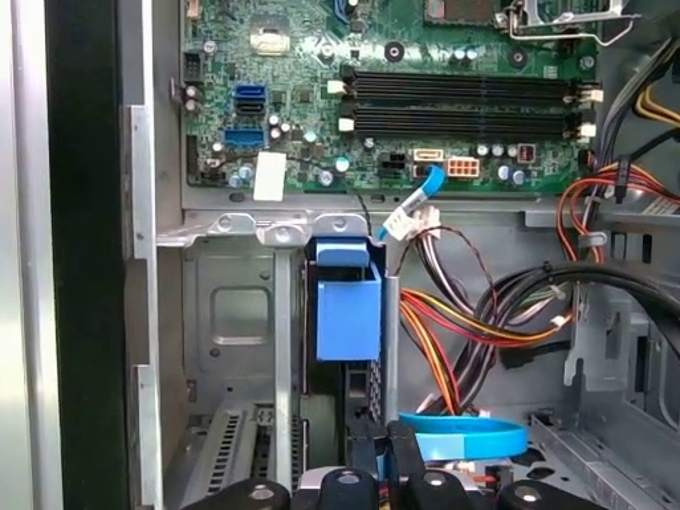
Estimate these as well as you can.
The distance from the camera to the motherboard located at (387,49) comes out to 300 mm.
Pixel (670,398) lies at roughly 311 mm from the camera.
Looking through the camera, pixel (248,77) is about 295 mm away.
